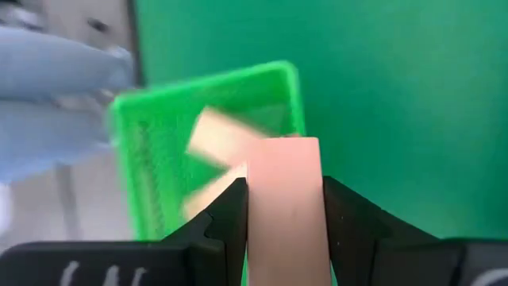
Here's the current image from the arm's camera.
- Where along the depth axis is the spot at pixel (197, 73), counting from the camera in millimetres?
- 213 millimeters
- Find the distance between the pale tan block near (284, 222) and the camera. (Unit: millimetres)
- 90 millimeters
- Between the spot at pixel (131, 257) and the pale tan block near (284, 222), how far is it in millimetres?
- 63 millimeters
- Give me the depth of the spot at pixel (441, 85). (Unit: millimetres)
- 147 millimeters
